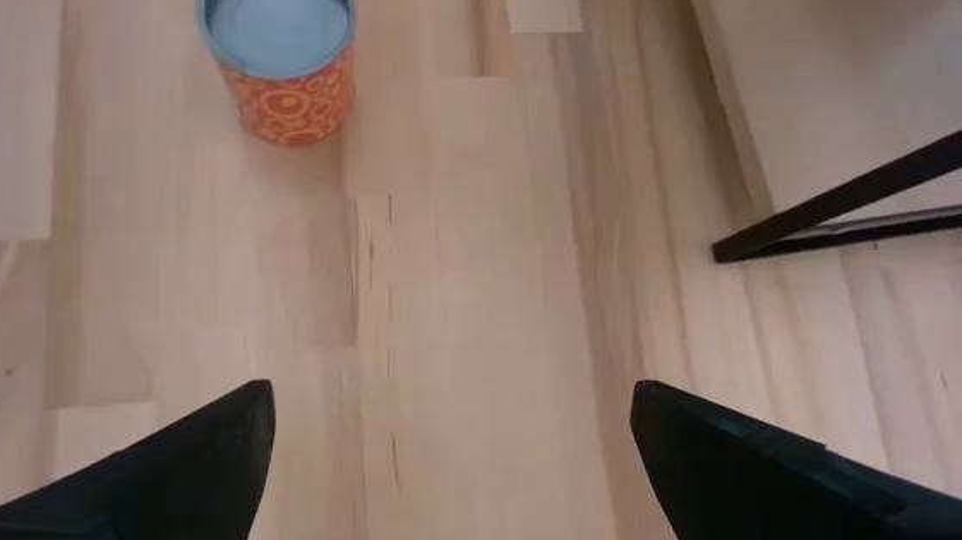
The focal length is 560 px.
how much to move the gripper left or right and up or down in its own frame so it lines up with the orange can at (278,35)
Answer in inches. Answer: 2.6 in left; 3.2 in up.
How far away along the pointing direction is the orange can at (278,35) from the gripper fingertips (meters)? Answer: 0.162 m.
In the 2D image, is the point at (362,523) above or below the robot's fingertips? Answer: Below.
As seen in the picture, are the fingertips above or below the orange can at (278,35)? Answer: Below.
